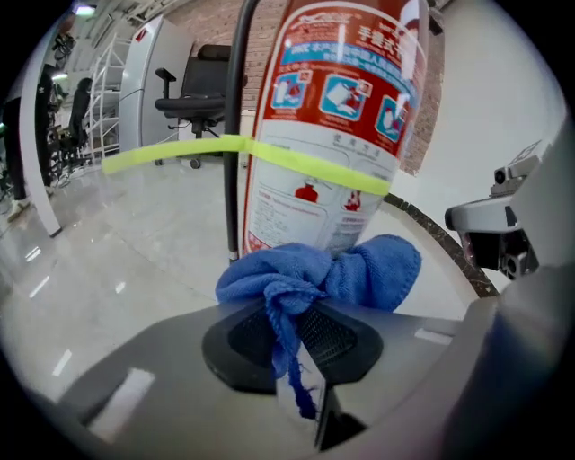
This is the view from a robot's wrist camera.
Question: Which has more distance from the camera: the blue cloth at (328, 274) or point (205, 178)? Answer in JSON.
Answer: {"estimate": "point (205, 178)"}

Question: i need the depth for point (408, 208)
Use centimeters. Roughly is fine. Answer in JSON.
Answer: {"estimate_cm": 101}

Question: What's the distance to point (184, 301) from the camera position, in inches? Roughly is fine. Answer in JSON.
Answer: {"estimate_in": 6}

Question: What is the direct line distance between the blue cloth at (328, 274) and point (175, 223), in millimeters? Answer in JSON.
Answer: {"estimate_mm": 374}

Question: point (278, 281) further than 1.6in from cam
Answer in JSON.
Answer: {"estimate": true}

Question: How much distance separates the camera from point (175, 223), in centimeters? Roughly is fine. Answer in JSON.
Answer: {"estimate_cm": 29}

